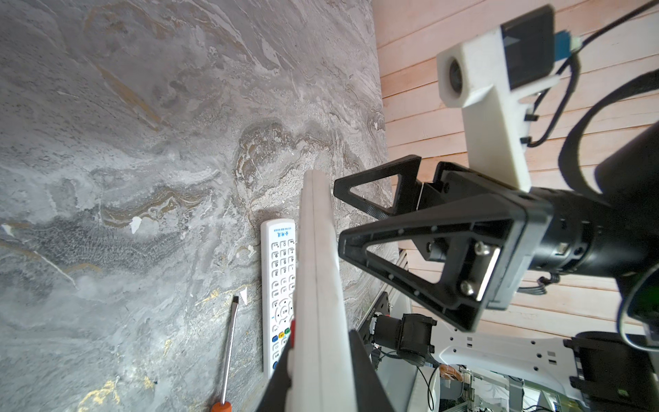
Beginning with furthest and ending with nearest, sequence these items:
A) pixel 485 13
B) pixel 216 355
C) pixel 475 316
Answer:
pixel 485 13 → pixel 216 355 → pixel 475 316

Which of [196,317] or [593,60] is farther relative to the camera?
[593,60]

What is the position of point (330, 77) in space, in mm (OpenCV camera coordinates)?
(15, -235, 427)

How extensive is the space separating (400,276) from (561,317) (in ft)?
2.626

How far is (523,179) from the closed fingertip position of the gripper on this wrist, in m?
0.138

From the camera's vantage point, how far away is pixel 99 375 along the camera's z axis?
17.0 cm

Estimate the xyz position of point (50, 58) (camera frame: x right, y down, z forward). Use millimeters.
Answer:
(-180, -96, 153)

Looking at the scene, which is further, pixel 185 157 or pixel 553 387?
pixel 553 387

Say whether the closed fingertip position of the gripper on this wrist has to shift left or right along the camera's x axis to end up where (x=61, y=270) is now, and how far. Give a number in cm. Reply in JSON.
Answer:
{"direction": "left", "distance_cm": 17.6}

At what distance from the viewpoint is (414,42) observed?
0.619m

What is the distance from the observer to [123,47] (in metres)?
0.184

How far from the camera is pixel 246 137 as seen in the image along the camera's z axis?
10.92 inches

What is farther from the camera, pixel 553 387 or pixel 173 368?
pixel 553 387

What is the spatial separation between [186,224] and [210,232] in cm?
2.5

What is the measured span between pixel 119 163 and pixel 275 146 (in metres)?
0.171

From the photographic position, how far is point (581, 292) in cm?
57.4

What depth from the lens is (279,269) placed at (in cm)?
28.8

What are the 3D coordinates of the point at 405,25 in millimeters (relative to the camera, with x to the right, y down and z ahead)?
(224, -469, 619)

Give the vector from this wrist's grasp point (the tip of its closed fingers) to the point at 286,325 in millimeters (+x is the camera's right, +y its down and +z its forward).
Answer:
(-46, 87, 207)

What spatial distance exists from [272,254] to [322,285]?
8.02 inches

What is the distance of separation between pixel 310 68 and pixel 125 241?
0.341 metres

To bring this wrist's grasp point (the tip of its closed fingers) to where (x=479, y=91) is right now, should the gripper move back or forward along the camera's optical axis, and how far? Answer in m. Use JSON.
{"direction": "forward", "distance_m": 0.029}

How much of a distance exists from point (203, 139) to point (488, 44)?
9.34 inches

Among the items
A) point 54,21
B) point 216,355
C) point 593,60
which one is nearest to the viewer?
point 54,21

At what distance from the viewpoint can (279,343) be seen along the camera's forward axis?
29.2 cm

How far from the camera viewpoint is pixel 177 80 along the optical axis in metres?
0.216

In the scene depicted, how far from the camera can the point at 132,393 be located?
7.30 inches
